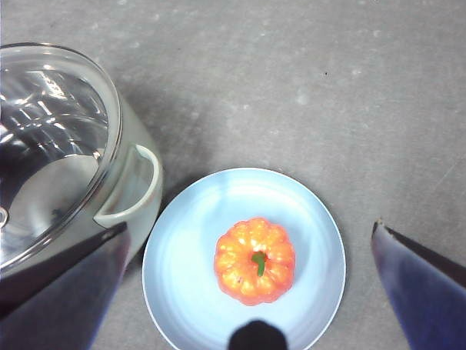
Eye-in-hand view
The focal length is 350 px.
1. If the gripper's shell got scuffed by the lid, which side, left or right in the camera's view, would the scuff most likely be on?
left
2. Swinging the camera left or right: which one points it more at the lid?
left
